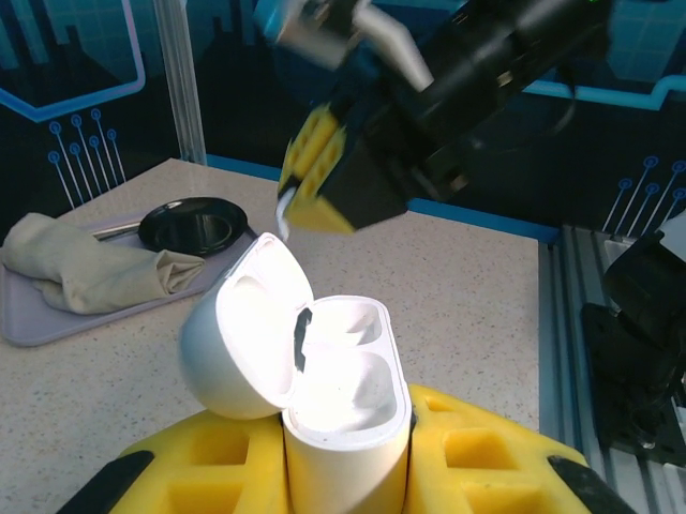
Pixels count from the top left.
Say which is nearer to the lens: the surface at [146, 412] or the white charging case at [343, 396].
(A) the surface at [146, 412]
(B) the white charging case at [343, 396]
B

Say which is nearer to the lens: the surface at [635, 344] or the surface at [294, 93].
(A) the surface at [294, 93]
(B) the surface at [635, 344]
B

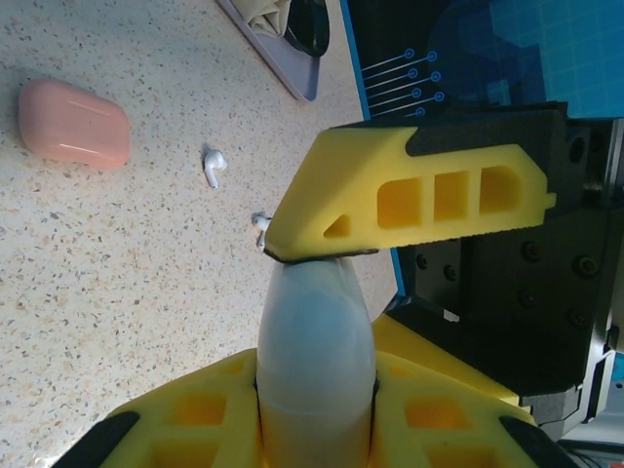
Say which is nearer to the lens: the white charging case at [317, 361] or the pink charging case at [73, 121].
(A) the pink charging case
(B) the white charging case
B

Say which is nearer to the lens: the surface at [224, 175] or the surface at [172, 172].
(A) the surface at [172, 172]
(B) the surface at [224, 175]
A

